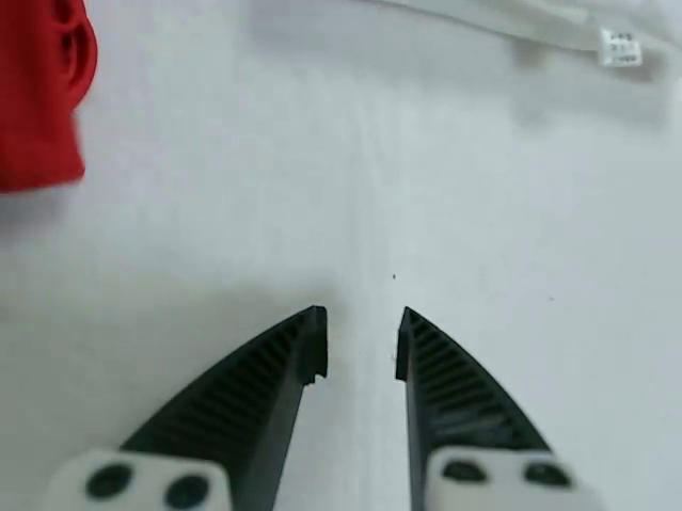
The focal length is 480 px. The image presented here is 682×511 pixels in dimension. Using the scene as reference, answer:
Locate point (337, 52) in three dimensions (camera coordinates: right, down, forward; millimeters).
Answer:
(-1, -64, 153)

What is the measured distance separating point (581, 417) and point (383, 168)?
0.104 meters

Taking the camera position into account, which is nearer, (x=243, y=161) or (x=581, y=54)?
(x=243, y=161)

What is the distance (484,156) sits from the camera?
6.35 inches

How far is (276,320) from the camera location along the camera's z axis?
13.8 centimetres

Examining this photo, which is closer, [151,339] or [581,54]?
[151,339]

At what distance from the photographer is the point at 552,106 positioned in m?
0.171

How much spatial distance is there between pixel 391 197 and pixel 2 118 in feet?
0.332

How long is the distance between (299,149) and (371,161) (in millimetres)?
23

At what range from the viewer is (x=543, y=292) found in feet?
0.525

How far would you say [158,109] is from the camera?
0.138 meters

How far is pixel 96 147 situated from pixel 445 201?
0.103 meters

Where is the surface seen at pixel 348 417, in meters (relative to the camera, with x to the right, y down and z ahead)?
(0.002, 0.047, 0.139)

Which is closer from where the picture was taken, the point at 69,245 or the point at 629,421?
the point at 69,245

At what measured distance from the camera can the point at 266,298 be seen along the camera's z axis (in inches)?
5.43

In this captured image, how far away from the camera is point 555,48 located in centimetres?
17.4

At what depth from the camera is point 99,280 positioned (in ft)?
0.421

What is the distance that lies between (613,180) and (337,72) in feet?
0.349

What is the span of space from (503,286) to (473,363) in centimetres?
5.6

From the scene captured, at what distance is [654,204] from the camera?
0.176 m

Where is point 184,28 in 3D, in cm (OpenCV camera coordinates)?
(-4.6, -6.7, 14.3)
